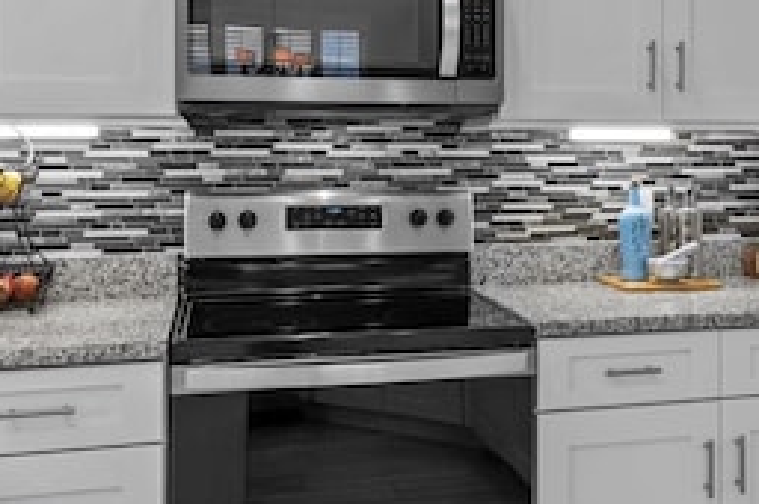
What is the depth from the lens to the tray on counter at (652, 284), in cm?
282.0
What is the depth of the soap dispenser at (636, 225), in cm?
289.1
